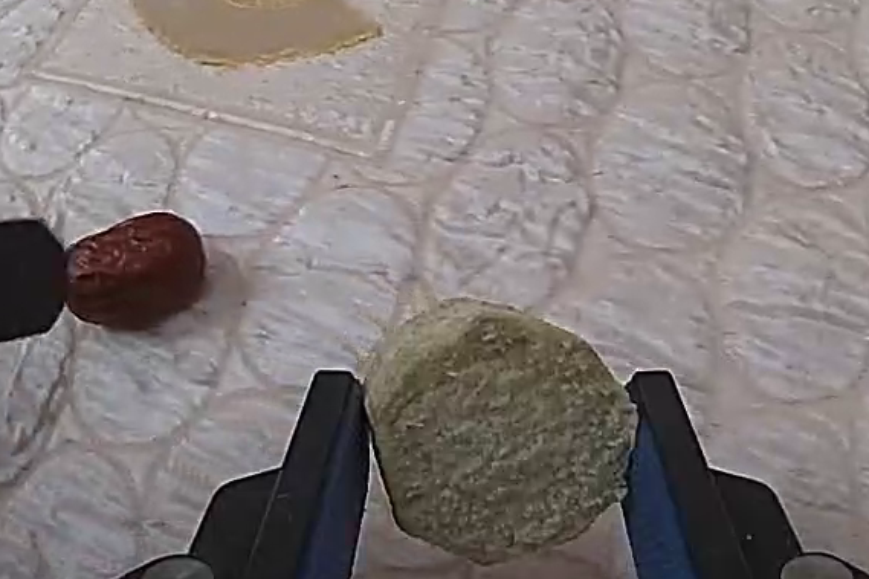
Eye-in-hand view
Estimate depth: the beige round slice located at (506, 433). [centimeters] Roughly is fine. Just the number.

11

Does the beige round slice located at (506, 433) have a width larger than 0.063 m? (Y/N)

N.

